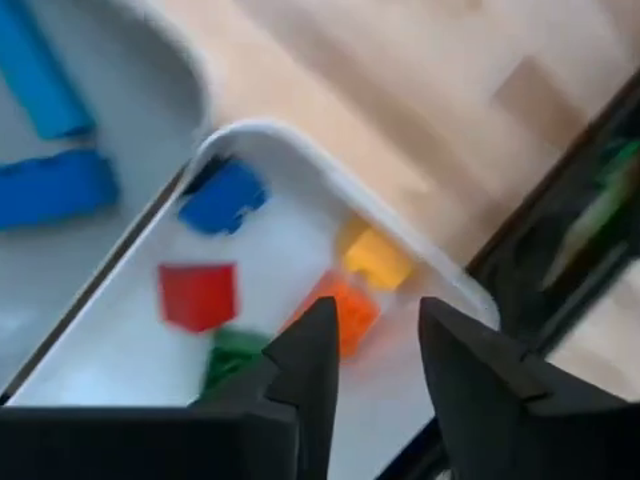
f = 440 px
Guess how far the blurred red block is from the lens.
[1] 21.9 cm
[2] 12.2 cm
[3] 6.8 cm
[1]
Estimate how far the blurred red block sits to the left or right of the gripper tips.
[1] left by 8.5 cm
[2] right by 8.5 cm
[1]
